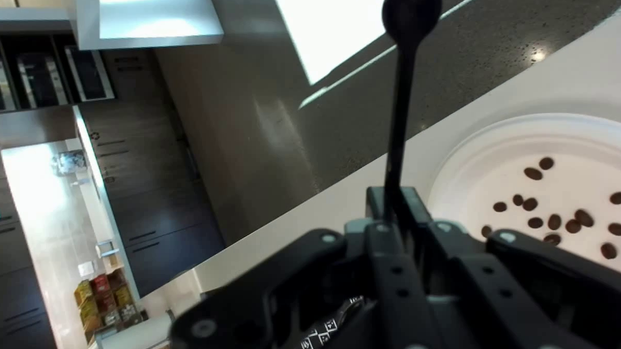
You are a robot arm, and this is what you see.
Between the plate at 455,163 and the spot at pixel 74,312, what's the distance in feet? Leave out the unit.
13
which of the plate at 455,163 and the spot at pixel 589,153 does the camera see from farther away
plate at 455,163
The spot at pixel 301,86 vs the spot at pixel 222,69: is the first one nearer the camera?
Yes
